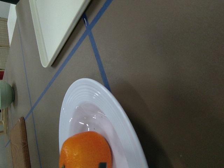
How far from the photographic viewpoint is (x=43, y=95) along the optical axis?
445 mm

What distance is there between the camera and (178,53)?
0.484 ft

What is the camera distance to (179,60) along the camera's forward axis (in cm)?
14.7

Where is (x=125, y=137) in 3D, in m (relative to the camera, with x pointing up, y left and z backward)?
(-0.047, -0.011, -0.142)

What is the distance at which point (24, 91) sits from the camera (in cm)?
60.7

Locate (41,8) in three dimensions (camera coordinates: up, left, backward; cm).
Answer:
(19.5, 18.5, -42.1)

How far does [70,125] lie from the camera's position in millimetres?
249

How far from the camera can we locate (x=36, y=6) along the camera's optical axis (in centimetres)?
45.1

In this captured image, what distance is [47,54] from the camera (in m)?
0.396

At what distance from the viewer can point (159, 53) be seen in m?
0.164

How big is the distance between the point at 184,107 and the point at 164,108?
0.070 ft

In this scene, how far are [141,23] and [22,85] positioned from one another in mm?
593

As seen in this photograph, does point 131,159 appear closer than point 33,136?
Yes

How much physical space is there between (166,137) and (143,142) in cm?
3.3

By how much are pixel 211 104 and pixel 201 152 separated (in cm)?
4.2

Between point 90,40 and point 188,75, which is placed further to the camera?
point 90,40

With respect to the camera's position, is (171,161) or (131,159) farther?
(171,161)
